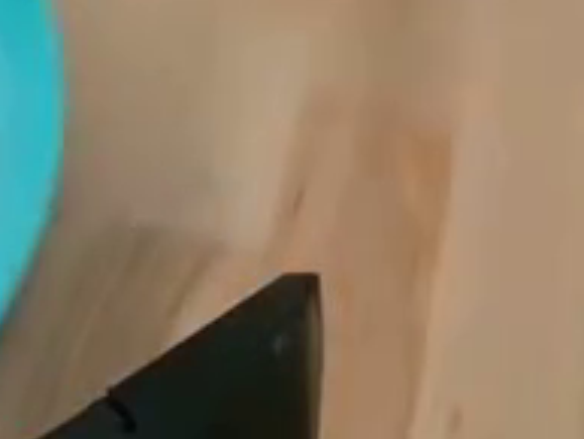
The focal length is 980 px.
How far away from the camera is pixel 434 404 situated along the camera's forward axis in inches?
9.91

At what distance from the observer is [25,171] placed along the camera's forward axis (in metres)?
0.24

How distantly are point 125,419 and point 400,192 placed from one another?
7.96 inches

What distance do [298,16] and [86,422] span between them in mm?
224

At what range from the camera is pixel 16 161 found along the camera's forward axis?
244mm

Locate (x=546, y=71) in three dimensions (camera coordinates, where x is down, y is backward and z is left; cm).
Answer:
(-4.5, -29.2, -7.8)

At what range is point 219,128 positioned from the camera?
270 millimetres

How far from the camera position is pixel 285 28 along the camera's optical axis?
28.4cm

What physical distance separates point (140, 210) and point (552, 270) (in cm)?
11.2

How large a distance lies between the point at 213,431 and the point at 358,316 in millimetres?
187

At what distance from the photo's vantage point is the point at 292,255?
0.854ft

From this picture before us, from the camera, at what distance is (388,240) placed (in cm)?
26.6

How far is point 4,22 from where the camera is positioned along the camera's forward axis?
0.845 feet

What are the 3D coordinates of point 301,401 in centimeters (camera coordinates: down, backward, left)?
(1.7, -9.5, -0.1)

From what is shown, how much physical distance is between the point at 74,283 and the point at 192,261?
28 millimetres

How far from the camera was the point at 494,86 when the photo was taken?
28.8 cm

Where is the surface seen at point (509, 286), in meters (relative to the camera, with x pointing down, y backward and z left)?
(0.018, -0.266, -0.060)
